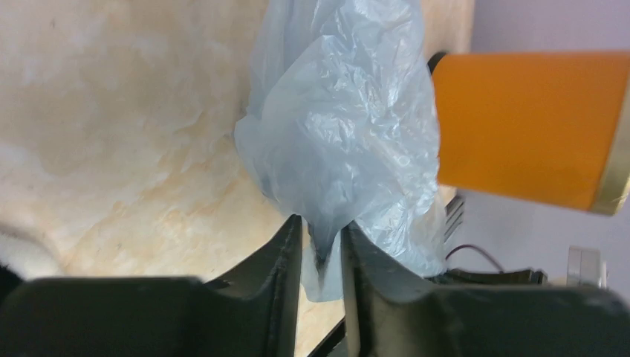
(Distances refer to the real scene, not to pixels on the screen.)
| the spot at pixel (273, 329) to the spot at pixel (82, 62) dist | 17 centimeters |
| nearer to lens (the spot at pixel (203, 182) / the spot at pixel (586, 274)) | the spot at pixel (203, 182) |
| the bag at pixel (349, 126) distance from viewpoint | 16 centimeters |
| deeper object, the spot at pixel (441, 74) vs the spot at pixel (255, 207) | the spot at pixel (441, 74) |
